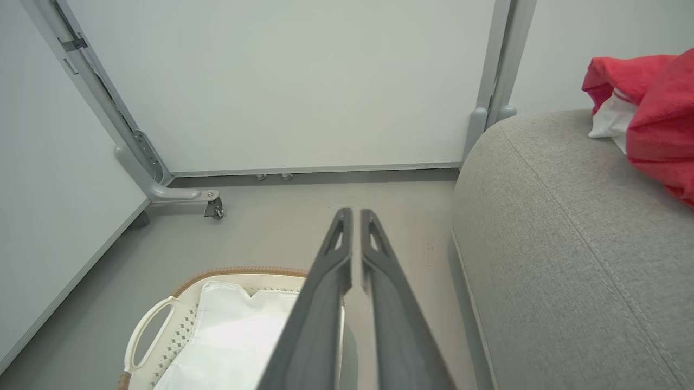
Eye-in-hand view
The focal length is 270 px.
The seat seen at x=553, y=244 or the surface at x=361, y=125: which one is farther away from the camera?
surface at x=361, y=125
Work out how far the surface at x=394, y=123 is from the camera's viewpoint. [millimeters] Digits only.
695
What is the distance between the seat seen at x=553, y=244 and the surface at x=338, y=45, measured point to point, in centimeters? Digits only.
57.7
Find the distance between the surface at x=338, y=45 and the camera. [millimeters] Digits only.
588
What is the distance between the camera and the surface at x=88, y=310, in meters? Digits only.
0.611
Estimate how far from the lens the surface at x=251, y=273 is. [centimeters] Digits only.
45.9
